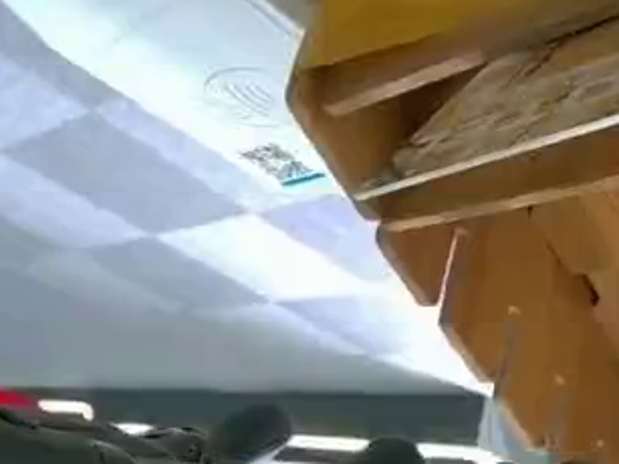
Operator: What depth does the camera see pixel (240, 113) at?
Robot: 0.264 metres.
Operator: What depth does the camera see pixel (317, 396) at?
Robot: 3.793 metres.
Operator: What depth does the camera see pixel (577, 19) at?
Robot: 0.129 metres.
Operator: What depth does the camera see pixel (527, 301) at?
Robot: 0.219 metres.
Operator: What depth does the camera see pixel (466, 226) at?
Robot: 0.207 metres.
